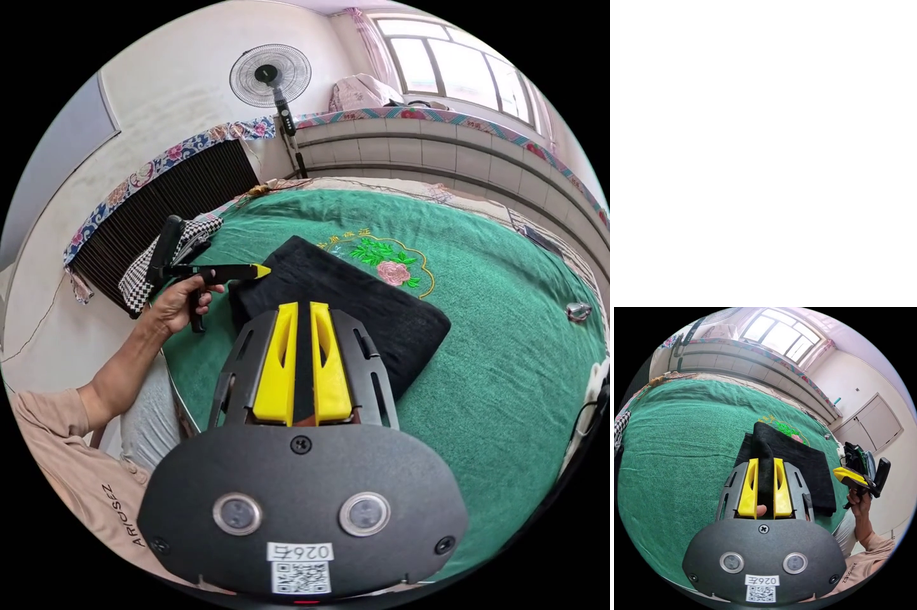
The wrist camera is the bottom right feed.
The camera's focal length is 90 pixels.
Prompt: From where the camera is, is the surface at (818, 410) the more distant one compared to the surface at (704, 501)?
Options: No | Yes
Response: Yes

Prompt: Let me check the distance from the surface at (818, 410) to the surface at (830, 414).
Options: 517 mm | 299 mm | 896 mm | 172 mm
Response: 517 mm

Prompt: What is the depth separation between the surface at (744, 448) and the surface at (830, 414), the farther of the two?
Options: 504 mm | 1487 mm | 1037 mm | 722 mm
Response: 1487 mm

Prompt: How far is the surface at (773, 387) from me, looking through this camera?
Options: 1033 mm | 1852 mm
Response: 1033 mm

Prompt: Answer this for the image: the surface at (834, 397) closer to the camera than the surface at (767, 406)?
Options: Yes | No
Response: No

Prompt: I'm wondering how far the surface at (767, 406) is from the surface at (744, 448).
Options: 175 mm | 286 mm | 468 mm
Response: 286 mm

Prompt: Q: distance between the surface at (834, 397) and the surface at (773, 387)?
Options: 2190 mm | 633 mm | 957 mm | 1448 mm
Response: 2190 mm

